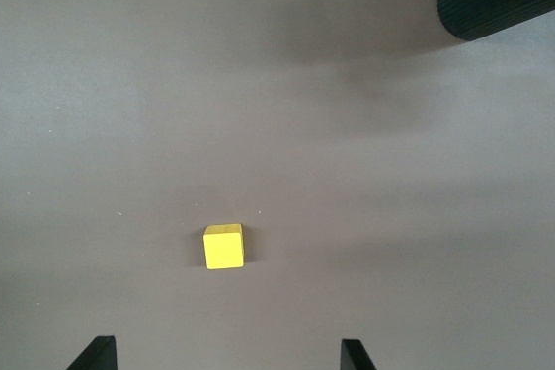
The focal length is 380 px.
Which would survive longer if the image were gradually cropped from the right: the yellow block at pixel (222,238) or the dark cylinder at pixel (482,3)? -> The yellow block
If the wrist rolled 180 degrees so the camera is upside down, would the dark cylinder at pixel (482,3) show up to the right or left of the yellow block at pixel (222,238)? -> Left
